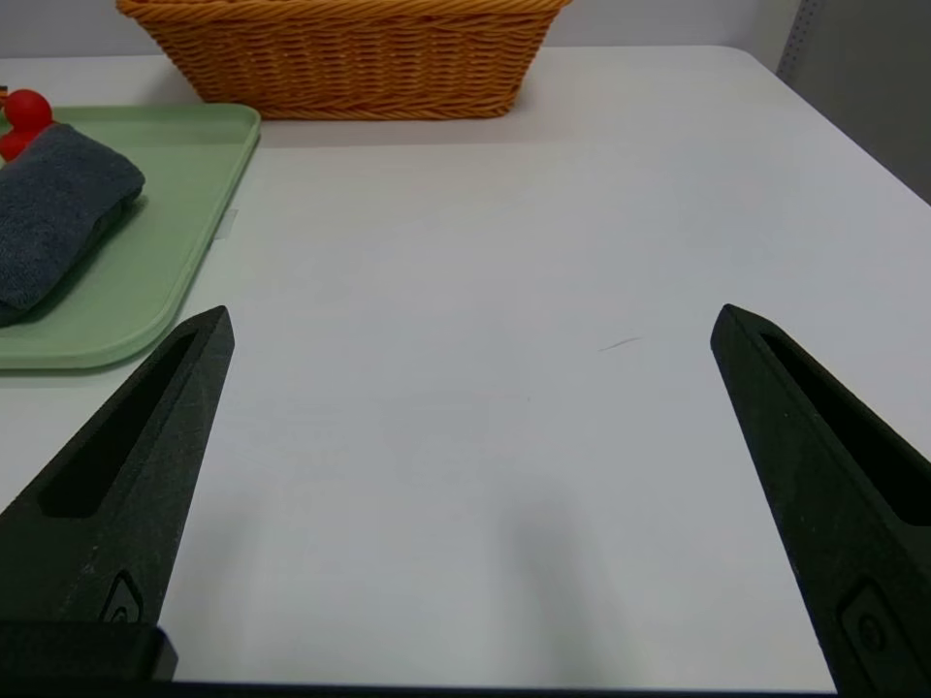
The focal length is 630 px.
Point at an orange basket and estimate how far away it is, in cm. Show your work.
Position in the image: (309, 59)
Opposite edges: (171, 59), (531, 59)
Span in pixels = 531 − 171 = 360 px
True span ≈ 23.9 cm
Depth = focal length × true span ÷ span in pixels = 630 × 23.9 ÷ 360 = 41.8 cm
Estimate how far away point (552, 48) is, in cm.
55.4
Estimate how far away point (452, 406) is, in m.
0.24
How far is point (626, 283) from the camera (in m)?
0.30
